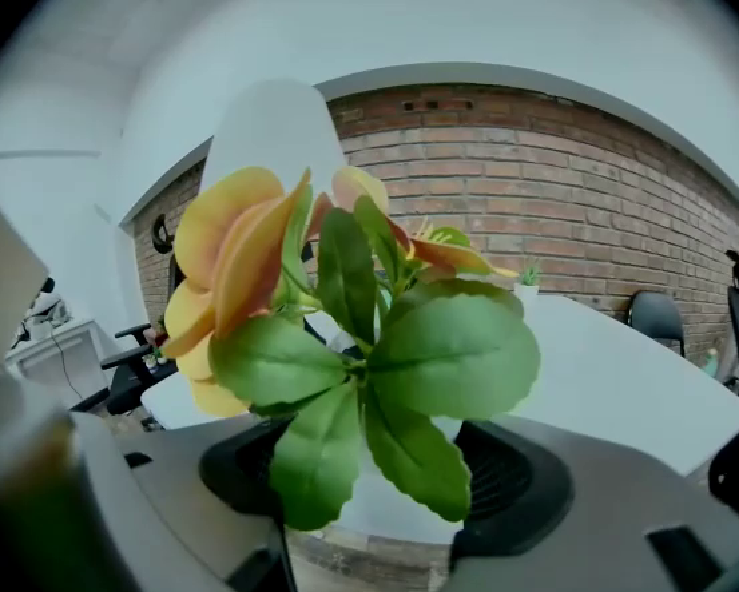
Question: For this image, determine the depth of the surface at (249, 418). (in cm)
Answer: 7.3 centimeters

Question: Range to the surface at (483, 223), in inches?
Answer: 22.2 inches

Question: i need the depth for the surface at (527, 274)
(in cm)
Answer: 46.4 centimeters

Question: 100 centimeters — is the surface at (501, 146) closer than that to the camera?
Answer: yes

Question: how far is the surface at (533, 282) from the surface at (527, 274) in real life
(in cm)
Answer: 3.0 centimeters

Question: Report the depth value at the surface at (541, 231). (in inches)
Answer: 20.1 inches

